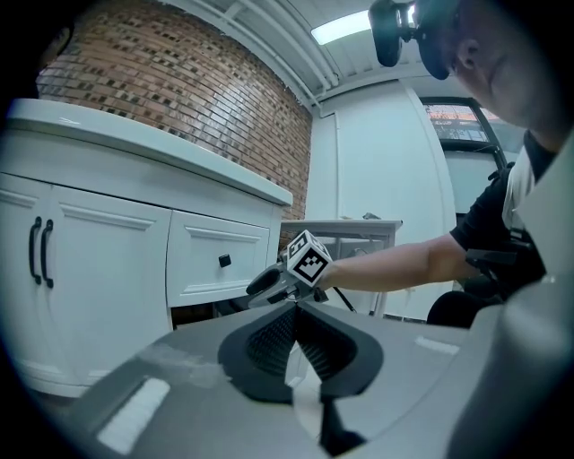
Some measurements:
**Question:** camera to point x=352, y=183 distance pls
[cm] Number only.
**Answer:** 123.3

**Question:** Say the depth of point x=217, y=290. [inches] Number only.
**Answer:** 12.7

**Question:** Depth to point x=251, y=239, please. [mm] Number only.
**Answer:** 405

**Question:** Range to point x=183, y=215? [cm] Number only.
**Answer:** 25.9

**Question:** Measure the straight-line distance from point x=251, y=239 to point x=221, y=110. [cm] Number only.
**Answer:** 96.4

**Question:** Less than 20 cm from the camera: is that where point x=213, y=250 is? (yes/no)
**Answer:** No

